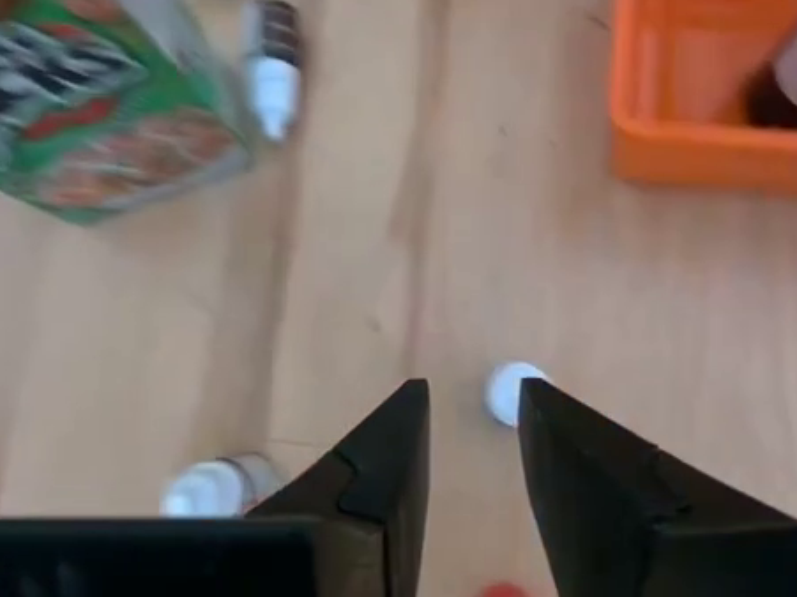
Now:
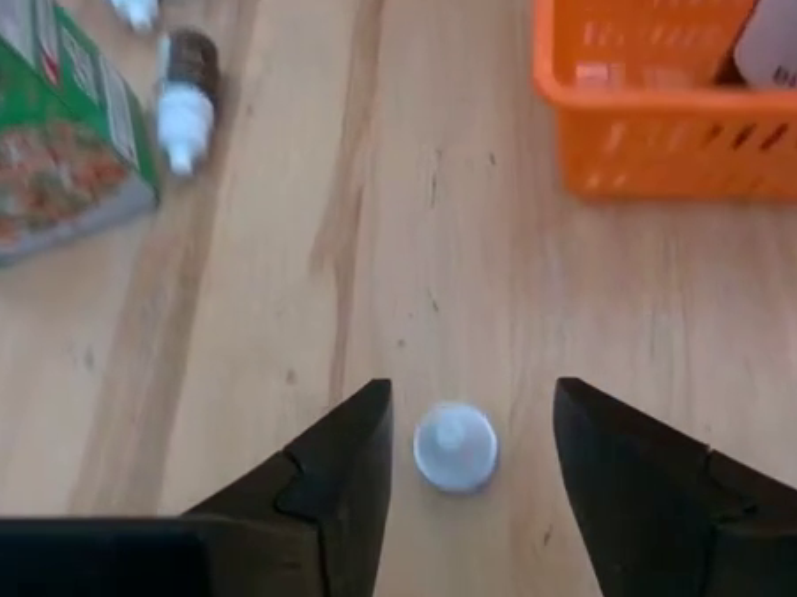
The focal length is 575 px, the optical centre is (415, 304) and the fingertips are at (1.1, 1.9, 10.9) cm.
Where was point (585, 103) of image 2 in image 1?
[642, 132]
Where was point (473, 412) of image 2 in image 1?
[524, 360]
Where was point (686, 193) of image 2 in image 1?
[714, 185]
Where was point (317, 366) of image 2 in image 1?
[397, 318]
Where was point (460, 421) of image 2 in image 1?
[514, 367]
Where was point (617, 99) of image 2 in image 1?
[667, 132]
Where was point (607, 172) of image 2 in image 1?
[650, 170]
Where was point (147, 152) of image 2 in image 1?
[242, 119]
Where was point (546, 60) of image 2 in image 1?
[617, 94]
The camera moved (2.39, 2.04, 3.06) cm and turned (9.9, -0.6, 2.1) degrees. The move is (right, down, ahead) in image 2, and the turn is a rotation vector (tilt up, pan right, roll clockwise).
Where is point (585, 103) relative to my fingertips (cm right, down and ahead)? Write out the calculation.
In image 1: (642, 132)
Lens distortion: small
Without the rotation = (642, 132) rotated by (-9.9, 0.6, -2.1) degrees = (636, 227)
Shift in y = 227 - 103 = 124 px
Pixels from centre = 227 - 304 = -77 px
Depth = (focal length * move down - pixels from centre * move ahead) / shift = (575 * 2.04 - (-77) * 3.06) / 124 = (1173 - (-235.62)) / 124 = 1408.62 / 124 = 11.4 cm
Right of the camera = (x - centre x) * depth / focal length = (585 - 415) * 11.4 / 575 = 3.4 cm
Down from the camera = (y - centre y) * depth / focal length = (103 - 304) * 11.4 / 575 = -4.0 cm
From the fingertips = (right, down, depth) - fingertips = (3.4, -4.0, 11.4) - (1.1, 1.9, 10.9) = (2.3, -5.9, 0.5) cm
Would the fingertips close on that exact spot? no
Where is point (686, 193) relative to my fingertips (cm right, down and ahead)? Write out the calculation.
In image 1: (714, 185)
Lens distortion: small
Without the rotation = (714, 185) rotated by (-9.9, 0.6, -2.1) degrees = (712, 275)
Shift in y = 275 - 193 = 82 px
Pixels from centre = 275 - 304 = -29 px
Depth = (focal length * move down - pixels from centre * move ahead) / shift = (575 * 2.04 - (-29) * 3.06) / 82 = (1173 - (-88.74)) / 82 = 1261.74 / 82 = 15.4 cm
Right of the camera = (x - centre x) * depth / focal length = (686 - 415) * 15.4 / 575 = 7.3 cm
Down from the camera = (y - centre y) * depth / focal length = (193 - 304) * 15.4 / 575 = -3.0 cm
From the fingertips = (right, down, depth) - fingertips = (7.3, -3.0, 15.4) - (1.1, 1.9, 10.9) = (6.2, -4.9, 4.5) cm
Would the fingertips close on that exact spot? no
